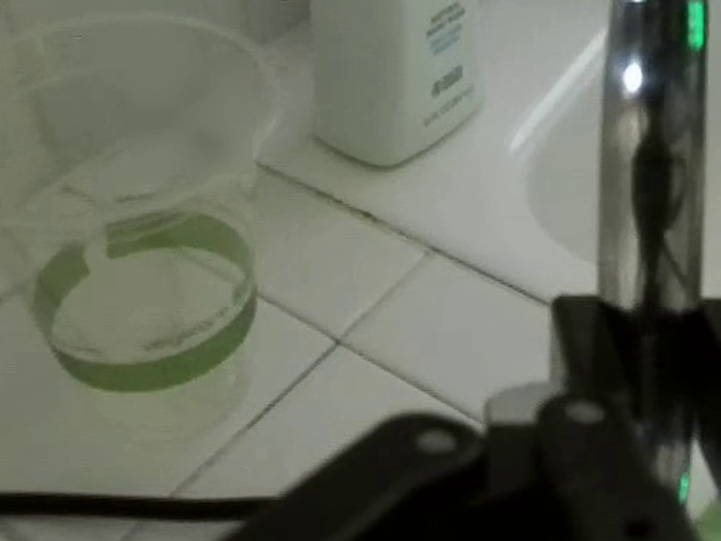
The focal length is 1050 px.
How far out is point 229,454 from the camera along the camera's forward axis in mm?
335

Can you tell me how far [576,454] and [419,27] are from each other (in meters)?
0.296

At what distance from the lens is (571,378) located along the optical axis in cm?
14.0

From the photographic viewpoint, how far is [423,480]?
0.113 metres

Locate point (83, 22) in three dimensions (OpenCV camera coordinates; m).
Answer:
(-0.079, -0.072, 0.309)

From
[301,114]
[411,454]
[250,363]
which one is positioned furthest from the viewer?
[301,114]

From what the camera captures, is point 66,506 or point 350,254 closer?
point 66,506

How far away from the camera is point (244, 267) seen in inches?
12.26

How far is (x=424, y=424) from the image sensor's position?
122 millimetres

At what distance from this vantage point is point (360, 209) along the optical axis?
0.415 meters

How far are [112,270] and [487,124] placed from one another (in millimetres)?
216

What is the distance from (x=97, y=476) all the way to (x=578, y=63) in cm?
28.9

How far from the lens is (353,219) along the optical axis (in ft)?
1.355

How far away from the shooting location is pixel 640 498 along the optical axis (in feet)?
0.331

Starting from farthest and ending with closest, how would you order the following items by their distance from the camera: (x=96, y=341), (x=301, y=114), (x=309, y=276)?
(x=301, y=114) > (x=309, y=276) > (x=96, y=341)

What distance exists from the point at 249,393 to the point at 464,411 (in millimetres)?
72

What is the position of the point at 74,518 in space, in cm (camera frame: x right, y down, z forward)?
(-8.4, 7.4, 32.2)

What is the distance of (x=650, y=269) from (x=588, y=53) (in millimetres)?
354

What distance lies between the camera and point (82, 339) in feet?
0.990

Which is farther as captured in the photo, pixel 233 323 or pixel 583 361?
pixel 233 323

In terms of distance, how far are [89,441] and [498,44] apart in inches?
10.73

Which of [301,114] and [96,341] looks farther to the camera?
[301,114]

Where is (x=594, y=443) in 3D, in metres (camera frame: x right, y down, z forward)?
(0.027, 0.020, 0.119)
